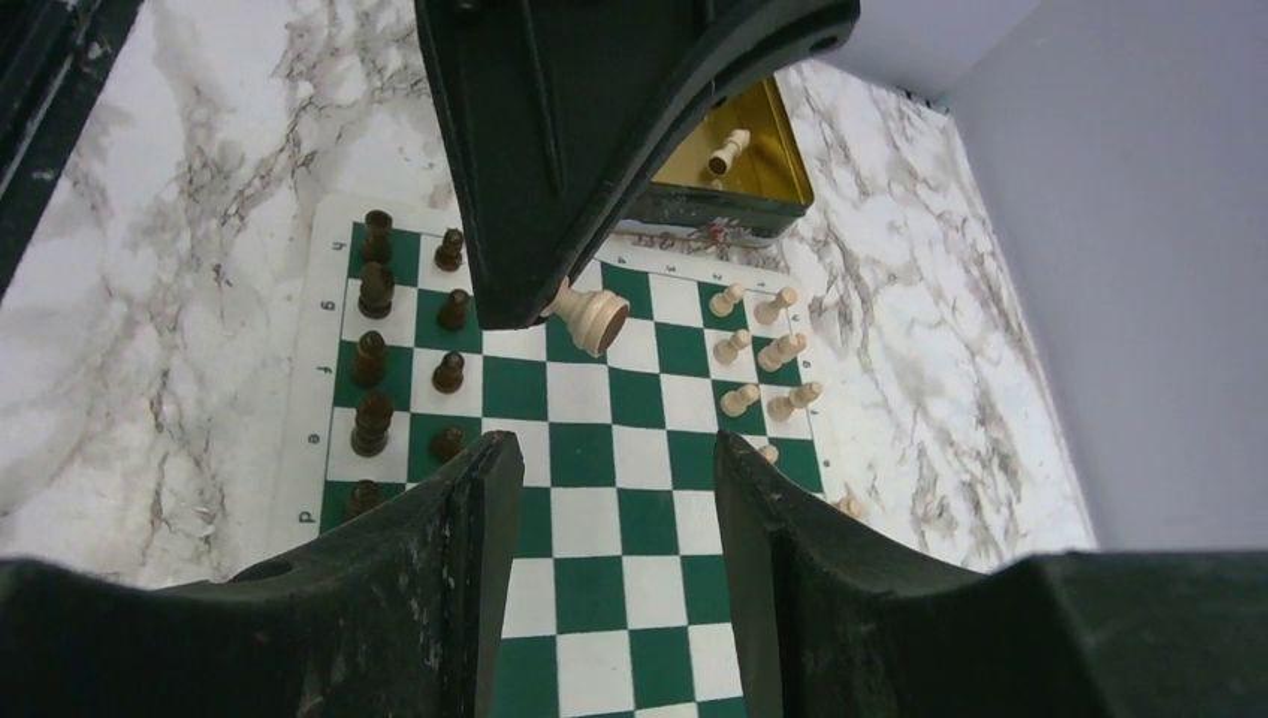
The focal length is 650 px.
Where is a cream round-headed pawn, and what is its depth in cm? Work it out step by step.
Position in the image: (592, 313)
Endpoints: (571, 336), (600, 290)
Size in the image = sqrt((600 - 571)^2 + (336 - 290)^2) = 54 px
True size: about 1.4 cm
Depth = focal length * true size / size in the image = 650 * 1.4 / 54 = 16.9 cm
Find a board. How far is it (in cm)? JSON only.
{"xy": [618, 643], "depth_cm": 32.8}
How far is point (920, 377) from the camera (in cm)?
51.4
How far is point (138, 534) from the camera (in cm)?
26.8
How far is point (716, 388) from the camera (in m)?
0.42
